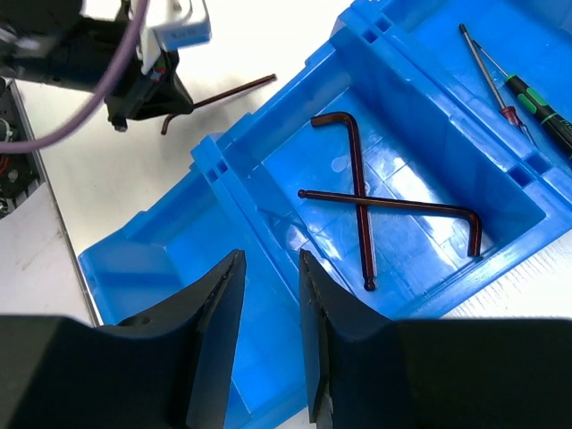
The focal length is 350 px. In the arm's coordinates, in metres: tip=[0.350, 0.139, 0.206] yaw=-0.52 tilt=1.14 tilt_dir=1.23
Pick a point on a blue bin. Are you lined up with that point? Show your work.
Blue bin: at (438, 145)
Where the gripper would land, going straight down: (353, 280)
Gap right in the image ≈ 0.077 m
Gap up in the image ≈ 0.095 m
Image right, in the arm's axes = (cos(yaw), sin(yaw)) = (cos(-0.52), sin(-0.52)) = (0.868, -0.497)
Image up, in the arm's axes = (-sin(yaw), cos(yaw)) = (0.497, 0.868)
Move = gap right × image right + gap up × image up = 0.077 × (0.868, -0.497) + 0.095 × (0.497, 0.868) = (0.114, 0.044) m
Target = tip + move = (0.350, 0.139) + (0.114, 0.044) = (0.464, 0.183) m
Length of the move = √(0.114² + 0.044²) = 0.122 m
Lined up (within 0.02 m)? 0.122 ≥ 0.02, so no
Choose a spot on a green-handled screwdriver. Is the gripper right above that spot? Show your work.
Green-handled screwdriver: at (550, 118)
Where the gripper would land, going straight down: (353, 280)
Gap right in the image ≈ 0.163 m
Gap up in the image ≈ 0.123 m
Image right, in the arm's axes = (cos(yaw), sin(yaw)) = (cos(-0.52), sin(-0.52)) = (0.868, -0.497)
Image up, in the arm's axes = (-sin(yaw), cos(yaw)) = (0.497, 0.868)
Move = gap right × image right + gap up × image up = 0.163 × (0.868, -0.497) + 0.123 × (0.497, 0.868) = (0.203, 0.026) m
Target = tip + move = (0.350, 0.139) + (0.203, 0.026) = (0.553, 0.165) m
Length of the move = √(0.203² + 0.026²) = 0.205 m
Lined up (within 0.02 m)? 0.205 ≥ 0.02, so no
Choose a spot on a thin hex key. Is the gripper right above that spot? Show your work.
Thin hex key: at (469, 214)
Where the gripper would land, going straight down: (353, 280)
Gap right in the image ≈ 0.099 m
Gap up in the image ≈ 0.052 m
Image right, in the arm's axes = (cos(yaw), sin(yaw)) = (cos(-0.52), sin(-0.52)) = (0.868, -0.497)
Image up, in the arm's axes = (-sin(yaw), cos(yaw)) = (0.497, 0.868)
Move = gap right × image right + gap up × image up = 0.099 × (0.868, -0.497) + 0.052 × (0.497, 0.868) = (0.112, -0.004) m
Target = tip + move = (0.350, 0.139) + (0.112, -0.004) = (0.462, 0.135) m
Length of the move = √(0.112² + (-0.004)²) = 0.112 m
Lined up (within 0.02 m)? 0.112 ≥ 0.02, so no
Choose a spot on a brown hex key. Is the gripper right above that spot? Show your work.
Brown hex key: at (362, 201)
Where the gripper would land, going straight down: (353, 280)
Gap right in the image ≈ 0.013 m
Gap up in the image ≈ 0.071 m
Image right, in the arm's axes = (cos(yaw), sin(yaw)) = (cos(-0.52), sin(-0.52)) = (0.868, -0.497)
Image up, in the arm's axes = (-sin(yaw), cos(yaw)) = (0.497, 0.868)
Move = gap right × image right + gap up × image up = 0.013 × (0.868, -0.497) + 0.071 × (0.497, 0.868) = (0.047, 0.055) m
Target = tip + move = (0.350, 0.139) + (0.047, 0.055) = (0.397, 0.194) m
Length of the move = √(0.047² + 0.055²) = 0.072 m
Lined up (within 0.02 m)? 0.072 ≥ 0.02, so no
